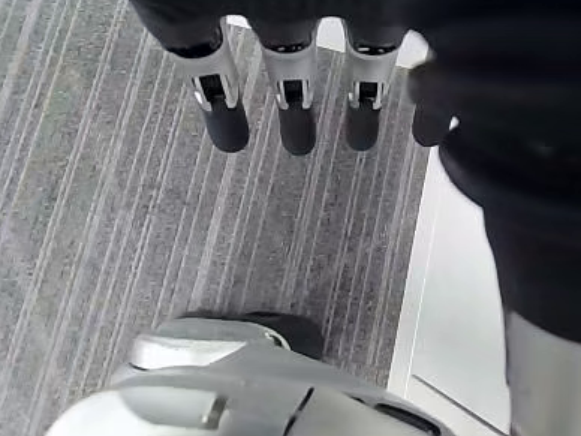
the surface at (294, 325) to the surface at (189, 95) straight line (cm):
31.3
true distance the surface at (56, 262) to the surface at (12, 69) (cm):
24.1
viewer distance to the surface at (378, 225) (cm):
56.3
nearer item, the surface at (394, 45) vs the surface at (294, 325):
surface at (394, 45)
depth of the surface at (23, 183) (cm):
59.3
